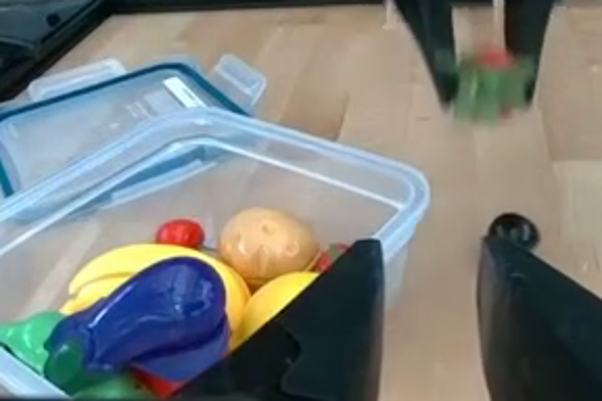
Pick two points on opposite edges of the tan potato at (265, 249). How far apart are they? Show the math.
Actual span ~ 3.9 cm
Opposite edges: (239, 274), (298, 219)
Span in pixels = sqrt((298 - 239)**2 + (274 - 219)**2) = 81 px
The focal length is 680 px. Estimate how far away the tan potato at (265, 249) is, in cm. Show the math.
Distance from the camera = focal length * actual span / span in pixels = 680 * 3.9 / 81 = 32.7 cm
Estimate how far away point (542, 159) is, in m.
0.428
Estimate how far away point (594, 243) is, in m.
0.355
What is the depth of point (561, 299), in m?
0.082
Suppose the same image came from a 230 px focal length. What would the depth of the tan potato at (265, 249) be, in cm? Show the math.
Distance from the camera = focal length * actual span / span in pixels = 230 * 3.9 / 81 = 11.1 cm
